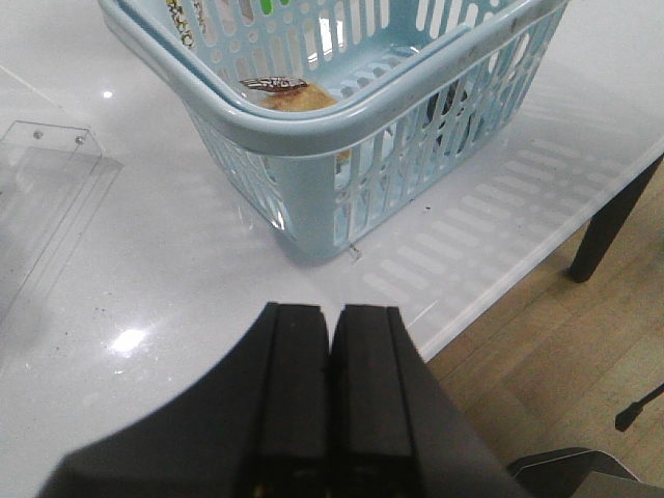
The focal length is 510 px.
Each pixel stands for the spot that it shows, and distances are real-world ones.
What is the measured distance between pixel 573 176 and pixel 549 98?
0.100m

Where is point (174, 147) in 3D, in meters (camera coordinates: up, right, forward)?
(0.076, -0.153, 0.493)

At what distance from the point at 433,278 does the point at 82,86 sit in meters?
0.425

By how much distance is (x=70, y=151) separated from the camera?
0.497 metres

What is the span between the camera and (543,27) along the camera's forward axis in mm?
362

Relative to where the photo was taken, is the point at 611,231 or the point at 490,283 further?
the point at 611,231

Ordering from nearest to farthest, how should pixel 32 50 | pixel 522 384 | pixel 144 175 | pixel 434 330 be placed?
pixel 434 330 < pixel 144 175 < pixel 32 50 < pixel 522 384

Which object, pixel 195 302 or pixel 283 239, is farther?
pixel 283 239

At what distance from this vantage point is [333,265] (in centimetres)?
41.1

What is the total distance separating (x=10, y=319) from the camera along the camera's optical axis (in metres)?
0.397

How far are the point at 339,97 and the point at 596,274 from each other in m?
0.917

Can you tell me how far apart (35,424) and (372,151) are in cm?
29.5

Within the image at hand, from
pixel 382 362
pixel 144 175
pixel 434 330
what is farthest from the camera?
pixel 144 175

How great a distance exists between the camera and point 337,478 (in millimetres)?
70

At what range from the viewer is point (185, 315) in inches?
15.41

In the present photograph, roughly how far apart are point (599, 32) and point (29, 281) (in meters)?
0.608

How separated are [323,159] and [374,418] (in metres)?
0.220

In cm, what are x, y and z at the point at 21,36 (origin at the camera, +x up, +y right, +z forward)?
(22.4, -37.0, 60.8)

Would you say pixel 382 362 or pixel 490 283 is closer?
pixel 382 362

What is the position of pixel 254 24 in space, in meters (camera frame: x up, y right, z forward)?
(0.171, -0.066, 0.434)

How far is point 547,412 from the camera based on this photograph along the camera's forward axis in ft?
3.310

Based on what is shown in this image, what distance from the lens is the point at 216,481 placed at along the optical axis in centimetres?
6.1

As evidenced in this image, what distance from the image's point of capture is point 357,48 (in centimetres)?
53.0
